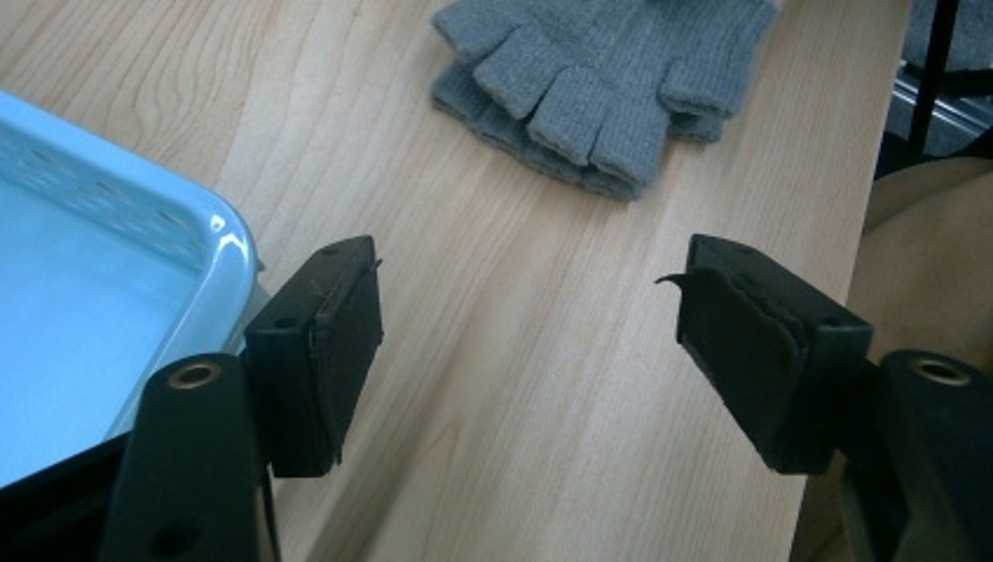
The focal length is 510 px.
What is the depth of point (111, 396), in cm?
16.1
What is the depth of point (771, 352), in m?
0.076
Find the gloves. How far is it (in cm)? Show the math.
Pixel: (598, 71)
Edge pixels: (432, 99), (743, 99)
Span in pixels = 743 - 432 = 311 px
True span: about 12.6 cm
Distance from the camera = focal length * true span / span in pixels = 510 * 12.6 / 311 = 20.7 cm
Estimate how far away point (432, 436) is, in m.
0.172
